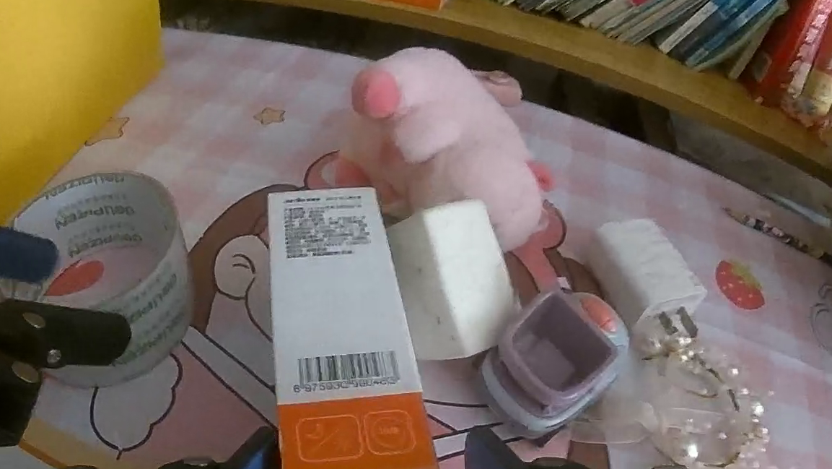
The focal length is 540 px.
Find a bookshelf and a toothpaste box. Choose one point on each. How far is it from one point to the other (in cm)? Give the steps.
Bookshelf: at (639, 71), depth: about 35.2 cm
Toothpaste box: at (358, 462), depth: about 13.4 cm
Offset in the image plane: about 30.8 cm
Depth offset = 35.2 - 13.4 = 21.8 cm
Straight-line distance = sqrt(offset in the image plane^2 + depth offset^2) = sqrt(30.8^2 + 21.8^2) = 37.7 cm
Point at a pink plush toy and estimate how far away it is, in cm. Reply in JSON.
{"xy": [443, 139], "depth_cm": 22.0}
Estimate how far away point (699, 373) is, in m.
0.218
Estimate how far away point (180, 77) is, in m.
0.353
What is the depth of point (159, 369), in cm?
20.6
